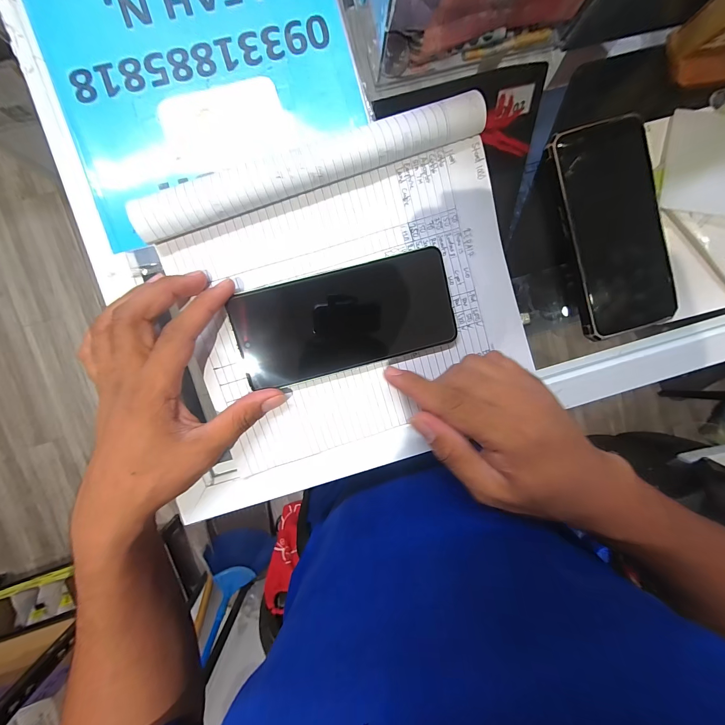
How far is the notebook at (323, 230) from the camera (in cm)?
22.9
